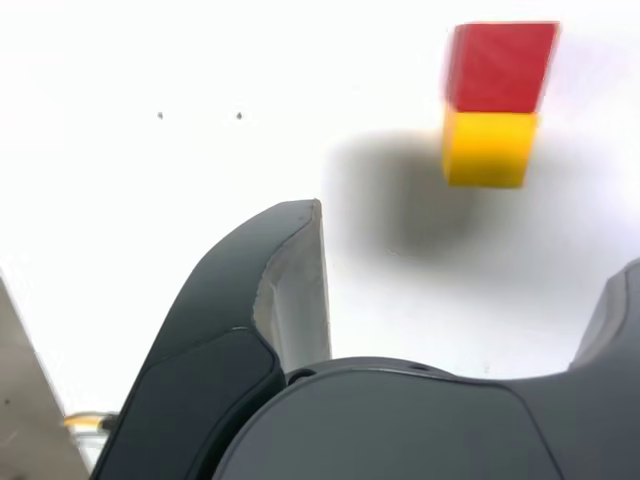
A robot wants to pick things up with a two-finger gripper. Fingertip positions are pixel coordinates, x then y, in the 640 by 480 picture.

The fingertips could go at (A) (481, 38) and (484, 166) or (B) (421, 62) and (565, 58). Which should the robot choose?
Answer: B

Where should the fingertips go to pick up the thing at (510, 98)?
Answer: [[428, 103], [541, 104]]

